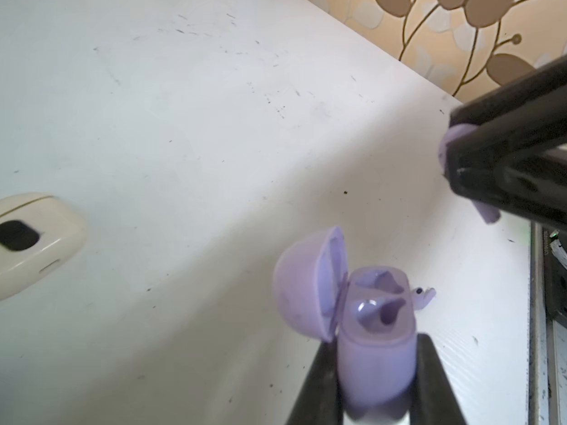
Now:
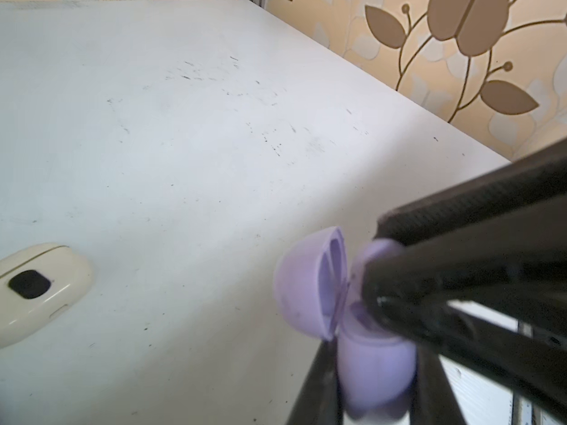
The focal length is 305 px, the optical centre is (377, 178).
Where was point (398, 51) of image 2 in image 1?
[403, 20]
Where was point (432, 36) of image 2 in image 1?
[439, 4]
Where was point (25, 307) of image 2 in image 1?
[11, 260]
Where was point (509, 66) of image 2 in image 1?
[518, 38]
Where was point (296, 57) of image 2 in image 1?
[296, 20]
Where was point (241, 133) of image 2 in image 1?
[242, 93]
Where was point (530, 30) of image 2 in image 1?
[542, 1]
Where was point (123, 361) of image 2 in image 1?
[125, 322]
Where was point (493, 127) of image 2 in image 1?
hidden
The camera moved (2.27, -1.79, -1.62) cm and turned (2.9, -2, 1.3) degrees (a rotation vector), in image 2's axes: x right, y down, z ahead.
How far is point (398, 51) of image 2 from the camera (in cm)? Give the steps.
Match in image 1: (403, 20)
Lens distortion: small, but non-square pixels can throw off triangulation
Estimated depth ≈ 66.2 cm
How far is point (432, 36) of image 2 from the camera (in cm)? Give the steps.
Match in image 1: (439, 4)
Lens distortion: small, but non-square pixels can throw off triangulation
Estimated depth ≈ 62.0 cm
